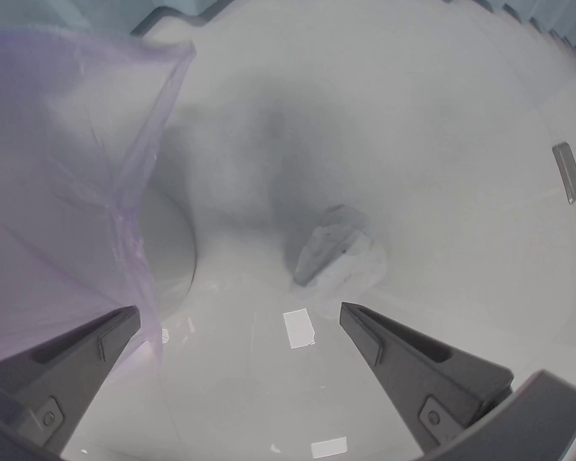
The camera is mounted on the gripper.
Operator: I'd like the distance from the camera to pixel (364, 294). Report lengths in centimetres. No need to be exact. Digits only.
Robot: 24
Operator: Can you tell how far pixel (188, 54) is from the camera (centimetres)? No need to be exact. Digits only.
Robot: 27
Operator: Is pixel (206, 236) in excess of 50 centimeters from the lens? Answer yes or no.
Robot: No
